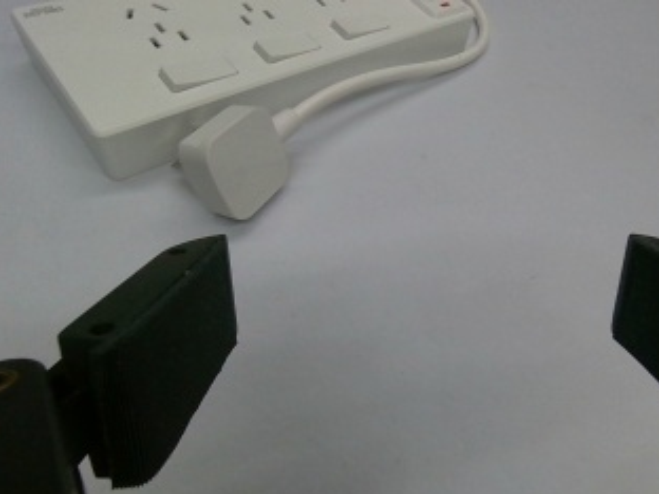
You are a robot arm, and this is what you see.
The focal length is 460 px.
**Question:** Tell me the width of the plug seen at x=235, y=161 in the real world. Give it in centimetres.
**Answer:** 3.9

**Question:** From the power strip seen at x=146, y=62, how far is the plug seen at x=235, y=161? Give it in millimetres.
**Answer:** 68

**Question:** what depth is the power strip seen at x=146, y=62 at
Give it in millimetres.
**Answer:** 190

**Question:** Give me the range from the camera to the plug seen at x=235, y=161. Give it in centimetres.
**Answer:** 16.8

